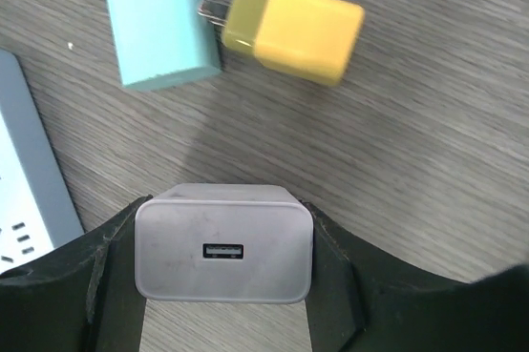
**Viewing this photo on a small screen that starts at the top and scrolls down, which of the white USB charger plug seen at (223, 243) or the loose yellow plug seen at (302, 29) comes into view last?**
The white USB charger plug

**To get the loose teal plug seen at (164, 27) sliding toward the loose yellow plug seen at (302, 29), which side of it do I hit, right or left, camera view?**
Left

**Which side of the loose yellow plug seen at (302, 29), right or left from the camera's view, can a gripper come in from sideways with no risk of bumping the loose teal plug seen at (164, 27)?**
Right

